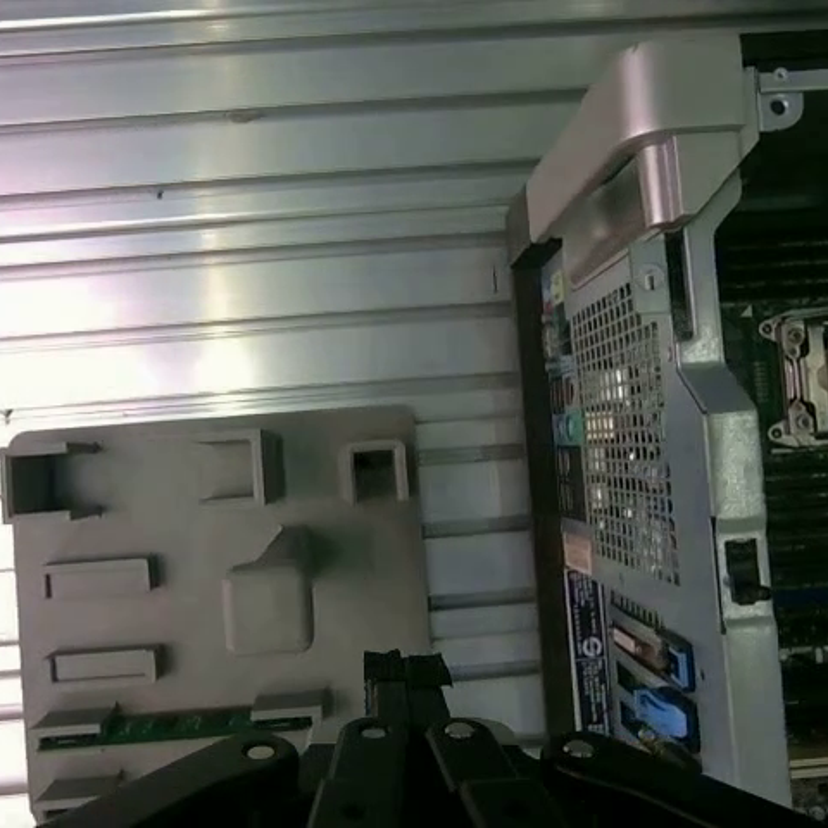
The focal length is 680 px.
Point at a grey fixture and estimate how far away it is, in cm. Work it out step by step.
Pixel: (150, 518)
Opposite edges: (19, 627), (428, 592)
Apparent size = √((428 − 19)² + (627 − 592)²) = 410 px
Physical size ≈ 21.8 cm
Distance from the camera = focal length × physical size ÷ apparent size = 680 × 21.8 ÷ 410 = 36.2 cm
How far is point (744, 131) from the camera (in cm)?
21.4
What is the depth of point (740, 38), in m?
0.21
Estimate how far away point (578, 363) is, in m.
0.32
